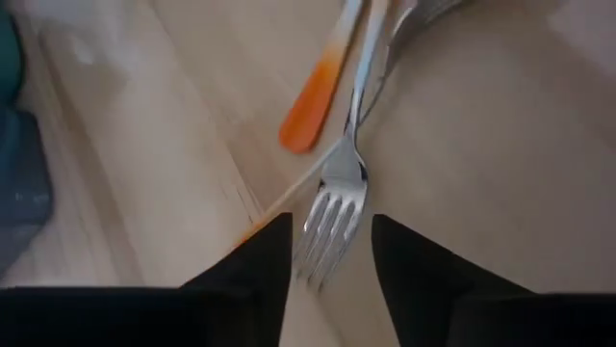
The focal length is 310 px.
From the end effector fingertips to the fork located at (336, 197) it is 3.0 cm.
From the end effector fingertips to the handle located at (313, 92) it is 7.3 cm.
